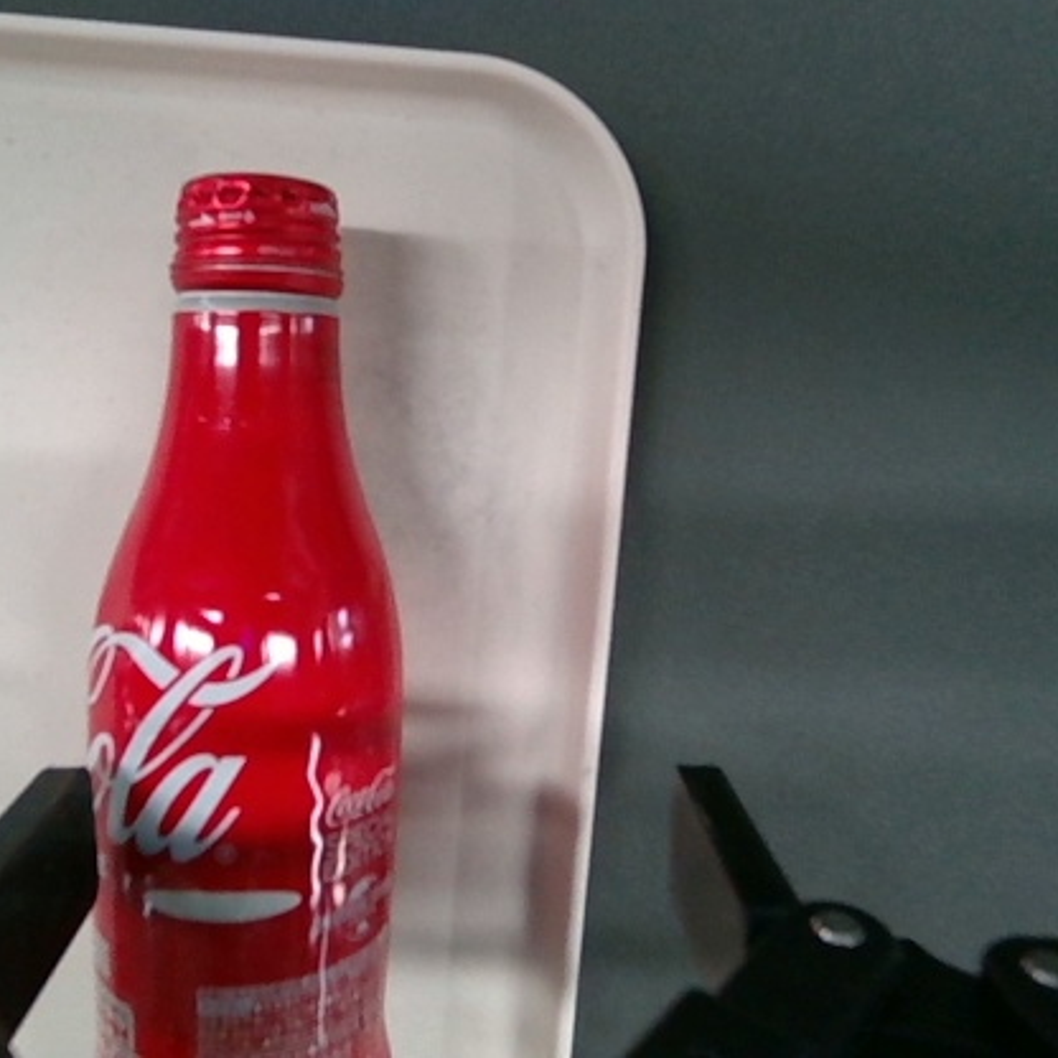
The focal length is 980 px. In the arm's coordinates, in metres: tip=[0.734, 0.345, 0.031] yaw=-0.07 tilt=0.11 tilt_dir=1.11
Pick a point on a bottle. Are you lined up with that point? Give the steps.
Bottle: pixel (242, 677)
Where the gripper would land: (372, 785)
Gap right in the picture ~ -0.018 m
Gap up in the picture ~ 0.022 m
Picture right, in the arm's axes = (cos(yaw), sin(yaw)) = (cos(-0.07), sin(-0.07)) = (0.998, -0.070)
Picture up, in the arm's axes = (-sin(yaw), cos(yaw)) = (0.070, 0.998)
Move = gap right * picture right + gap up * picture up = -0.018 * (0.998, -0.070) + 0.022 * (0.070, 0.998) = (-0.016, 0.023) m
Goal = tip + move = (0.734, 0.345) + (-0.016, 0.023) = (0.718, 0.368) m
Length of the move = sqrt((-0.016)**2 + 0.023**2) = 0.028 m
Lined up (within 0.02 m)? 0.028 >= 0.02, so no
